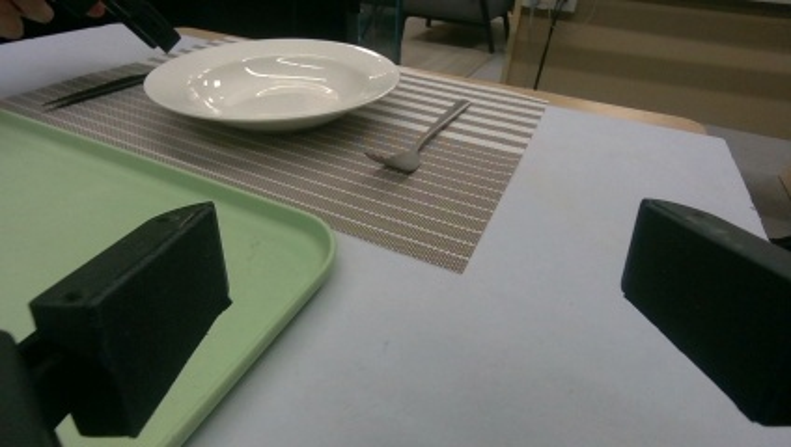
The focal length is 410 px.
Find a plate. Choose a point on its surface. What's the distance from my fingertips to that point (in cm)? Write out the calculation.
Where the fingertips would meet: at (426, 246), depth ~ 11.2 cm
Plate: at (271, 79), depth ~ 41.1 cm
Ahead = object depth - fingertip depth = 41.1 - 11.2 = 29.9 cm
Right of the fingertips ~ -13.4 cm
Down from the fingertips ~ -15.3 cm
Straight-line distance = sqrt(ahead**2 + right**2 + down**2) = sqrt(29.9**2 + (-13.4)**2 + (-15.3)**2) = 36.2 cm
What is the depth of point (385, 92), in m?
0.33
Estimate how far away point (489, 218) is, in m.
0.26
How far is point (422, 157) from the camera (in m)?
0.32
